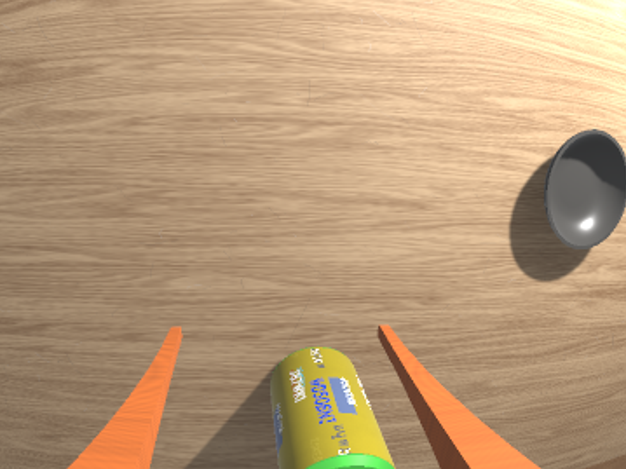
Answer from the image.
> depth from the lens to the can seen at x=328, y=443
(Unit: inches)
9 inches
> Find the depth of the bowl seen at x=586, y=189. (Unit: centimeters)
33 centimeters
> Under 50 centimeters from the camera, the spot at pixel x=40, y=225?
Yes
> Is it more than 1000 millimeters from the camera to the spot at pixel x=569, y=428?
No
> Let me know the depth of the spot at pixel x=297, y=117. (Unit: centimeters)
28 centimeters
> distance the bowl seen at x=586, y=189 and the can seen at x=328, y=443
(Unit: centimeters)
28 centimeters
